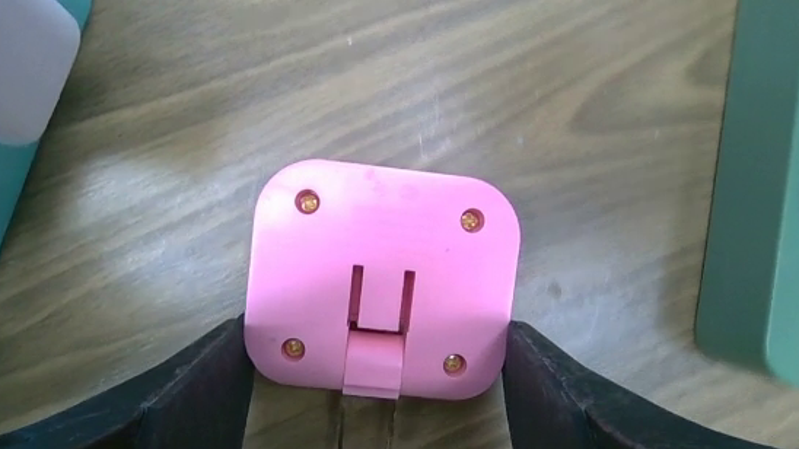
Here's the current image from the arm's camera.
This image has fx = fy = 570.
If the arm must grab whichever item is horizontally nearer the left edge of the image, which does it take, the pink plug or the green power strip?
the pink plug
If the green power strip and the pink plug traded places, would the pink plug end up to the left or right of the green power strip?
right
